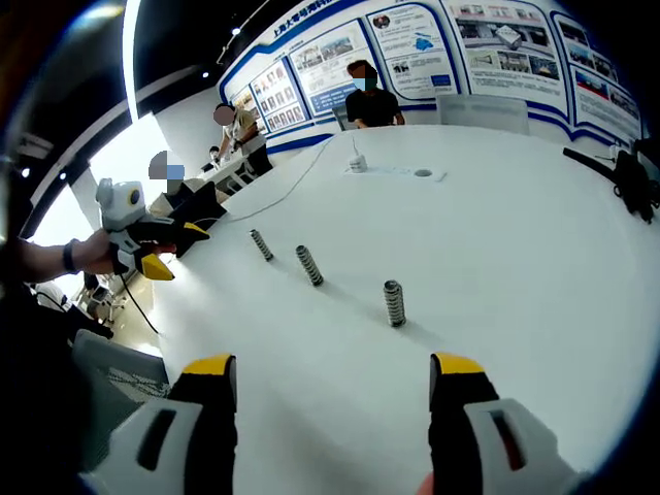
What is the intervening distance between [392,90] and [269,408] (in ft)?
7.969

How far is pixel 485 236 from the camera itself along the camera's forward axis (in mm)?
237

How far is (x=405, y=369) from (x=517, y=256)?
19.2 cm

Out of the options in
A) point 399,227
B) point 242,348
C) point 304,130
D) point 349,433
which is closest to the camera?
point 349,433

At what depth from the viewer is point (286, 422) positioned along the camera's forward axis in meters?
0.149

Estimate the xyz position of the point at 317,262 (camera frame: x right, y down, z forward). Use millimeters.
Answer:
(-24, 9, 305)

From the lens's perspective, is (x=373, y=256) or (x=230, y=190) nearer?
(x=373, y=256)

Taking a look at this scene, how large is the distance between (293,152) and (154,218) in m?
3.498

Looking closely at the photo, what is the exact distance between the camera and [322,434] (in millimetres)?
135

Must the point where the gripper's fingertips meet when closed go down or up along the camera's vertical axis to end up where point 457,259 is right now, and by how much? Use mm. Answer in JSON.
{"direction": "up", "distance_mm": 57}

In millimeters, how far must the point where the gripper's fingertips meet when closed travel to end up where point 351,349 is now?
73

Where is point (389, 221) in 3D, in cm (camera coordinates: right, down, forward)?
(8.5, -5.3, 32.6)

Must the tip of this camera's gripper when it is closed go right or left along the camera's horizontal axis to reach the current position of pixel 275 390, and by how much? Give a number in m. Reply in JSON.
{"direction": "left", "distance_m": 0.061}

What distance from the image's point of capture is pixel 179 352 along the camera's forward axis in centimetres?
24.7

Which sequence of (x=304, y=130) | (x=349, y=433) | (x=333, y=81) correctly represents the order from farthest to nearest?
(x=304, y=130)
(x=333, y=81)
(x=349, y=433)

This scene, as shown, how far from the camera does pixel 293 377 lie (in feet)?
0.604

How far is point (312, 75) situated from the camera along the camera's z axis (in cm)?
202.2

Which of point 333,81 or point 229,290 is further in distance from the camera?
point 333,81

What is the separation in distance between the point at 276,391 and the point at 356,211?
30.4 centimetres

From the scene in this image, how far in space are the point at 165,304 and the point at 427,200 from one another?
56.5 cm

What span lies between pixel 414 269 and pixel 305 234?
0.201 metres

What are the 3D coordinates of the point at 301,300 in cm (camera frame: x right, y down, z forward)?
(-4.0, 5.5, 26.0)

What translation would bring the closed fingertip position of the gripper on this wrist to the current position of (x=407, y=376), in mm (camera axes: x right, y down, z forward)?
(58, 40, 30)

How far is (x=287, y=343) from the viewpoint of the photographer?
0.714 feet

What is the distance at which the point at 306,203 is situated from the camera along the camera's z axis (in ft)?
1.534

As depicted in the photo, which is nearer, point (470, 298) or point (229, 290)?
point (470, 298)

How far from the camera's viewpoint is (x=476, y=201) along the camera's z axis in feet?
0.969
